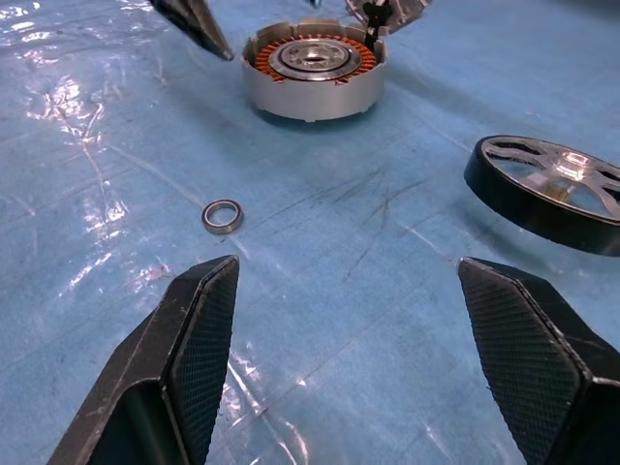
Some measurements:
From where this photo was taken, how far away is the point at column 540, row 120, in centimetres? Roughly 25.0 centimetres from the viewpoint.
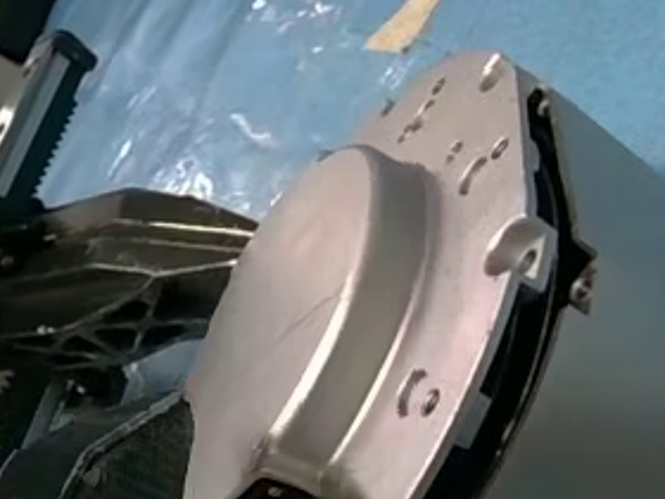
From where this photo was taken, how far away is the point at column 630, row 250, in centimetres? Roughly 10.3 centimetres from the viewpoint.
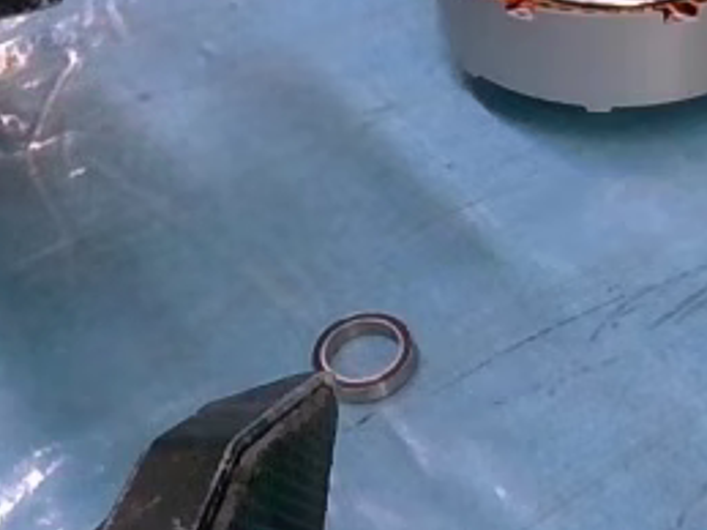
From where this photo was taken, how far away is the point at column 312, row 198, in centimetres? Roughly 25.2 centimetres from the viewpoint.
